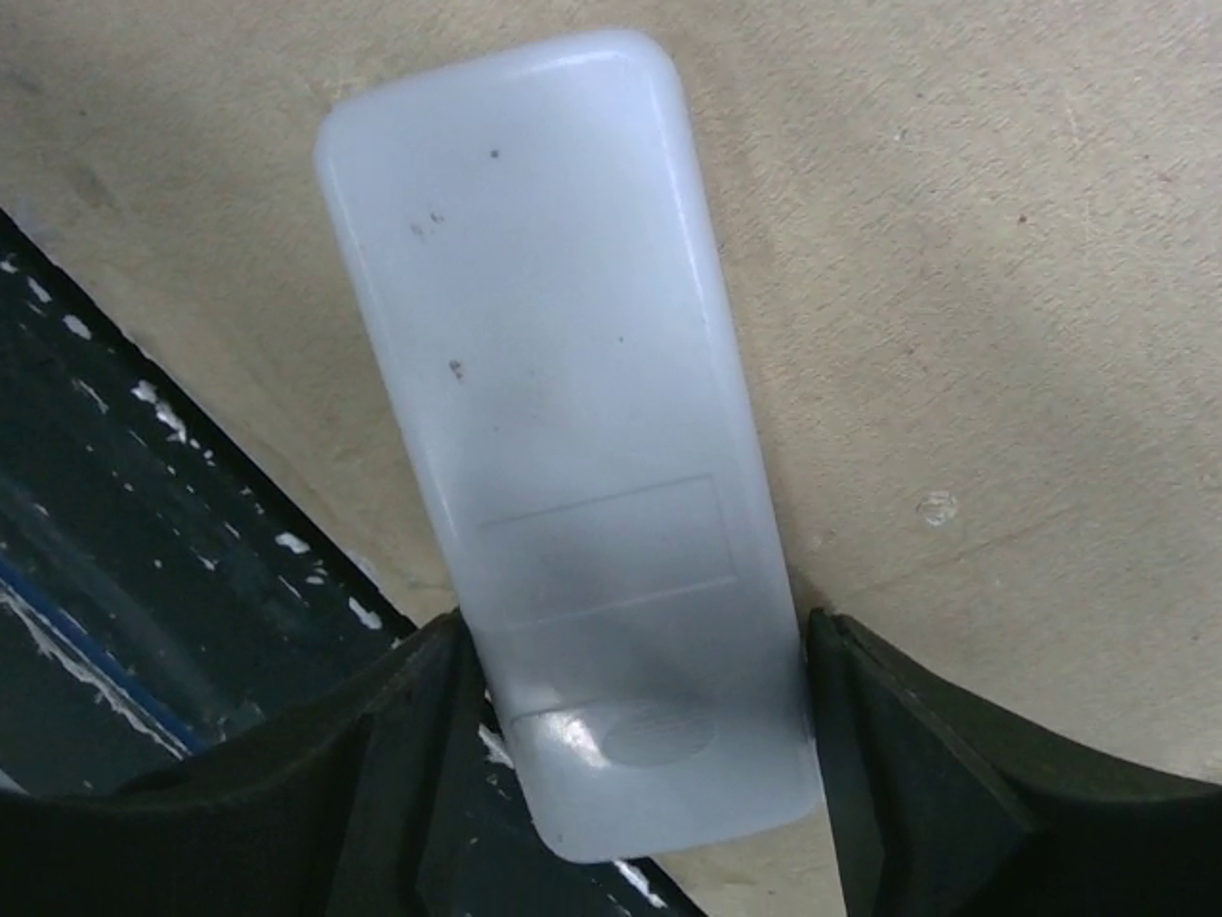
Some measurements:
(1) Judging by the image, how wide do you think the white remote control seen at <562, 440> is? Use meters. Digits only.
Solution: 0.052
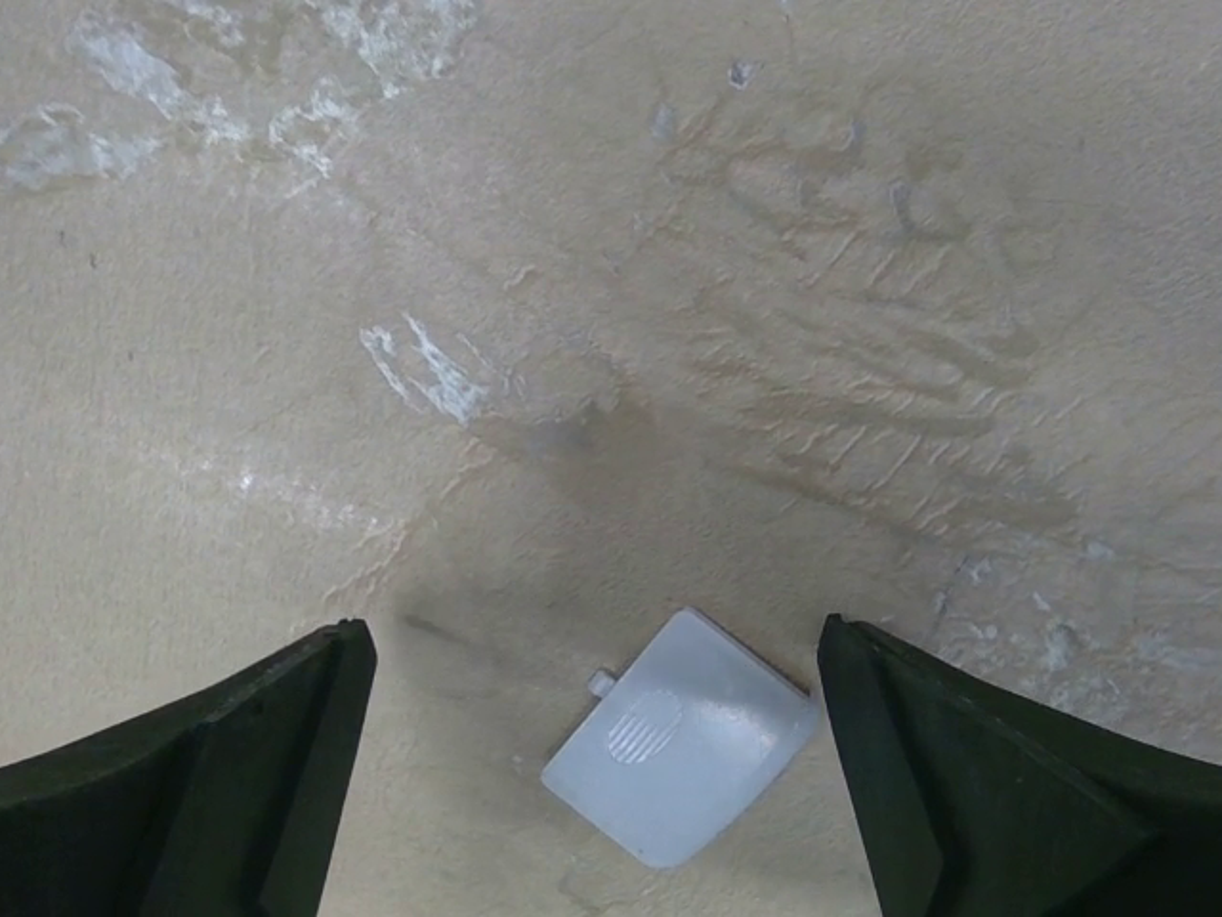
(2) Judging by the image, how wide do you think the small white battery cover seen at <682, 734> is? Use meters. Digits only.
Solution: 0.041
